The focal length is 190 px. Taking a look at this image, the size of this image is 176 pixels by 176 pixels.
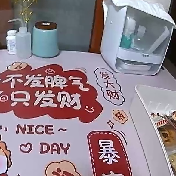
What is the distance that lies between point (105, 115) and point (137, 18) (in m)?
0.405

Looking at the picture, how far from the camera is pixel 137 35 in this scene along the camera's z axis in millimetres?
699

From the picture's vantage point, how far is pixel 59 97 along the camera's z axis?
557mm

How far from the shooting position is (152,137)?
41.7cm

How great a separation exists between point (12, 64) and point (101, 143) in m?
0.455

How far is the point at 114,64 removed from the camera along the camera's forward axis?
0.728m

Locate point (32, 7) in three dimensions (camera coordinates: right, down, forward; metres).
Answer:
(-0.210, -0.361, 0.737)

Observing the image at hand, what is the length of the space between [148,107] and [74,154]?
12.39 inches

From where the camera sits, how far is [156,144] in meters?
0.393

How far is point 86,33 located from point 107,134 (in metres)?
0.543

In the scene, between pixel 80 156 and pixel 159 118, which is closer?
pixel 80 156

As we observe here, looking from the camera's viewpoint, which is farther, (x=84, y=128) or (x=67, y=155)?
(x=84, y=128)

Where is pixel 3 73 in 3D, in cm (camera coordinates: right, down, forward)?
(-29.6, -6.4, 61.6)

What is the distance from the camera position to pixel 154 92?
56.3 cm

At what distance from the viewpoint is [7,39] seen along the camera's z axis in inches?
27.76

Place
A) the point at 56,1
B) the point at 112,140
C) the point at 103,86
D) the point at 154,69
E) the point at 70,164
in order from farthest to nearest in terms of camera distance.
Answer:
1. the point at 154,69
2. the point at 56,1
3. the point at 103,86
4. the point at 112,140
5. the point at 70,164

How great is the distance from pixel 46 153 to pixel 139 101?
0.930 ft

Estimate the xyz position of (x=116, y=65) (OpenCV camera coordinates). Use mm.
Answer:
(116, -92, 740)

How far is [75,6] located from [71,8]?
0.067 feet

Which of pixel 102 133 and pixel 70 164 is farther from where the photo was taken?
pixel 102 133

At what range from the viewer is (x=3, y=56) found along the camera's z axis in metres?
0.724

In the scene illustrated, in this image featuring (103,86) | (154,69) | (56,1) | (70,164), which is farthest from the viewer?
(154,69)

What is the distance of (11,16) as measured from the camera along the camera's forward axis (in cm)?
73.4
